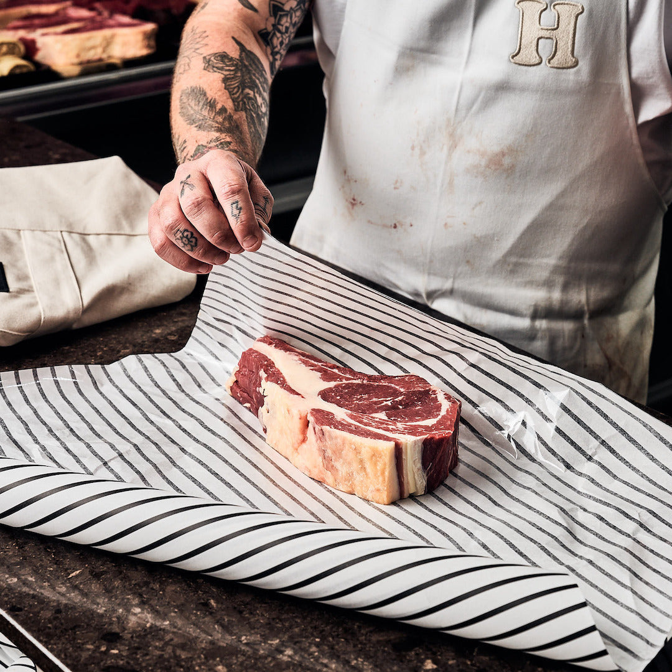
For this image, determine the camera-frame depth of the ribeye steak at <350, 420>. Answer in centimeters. 94.5
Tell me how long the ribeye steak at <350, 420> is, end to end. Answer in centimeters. 19.0
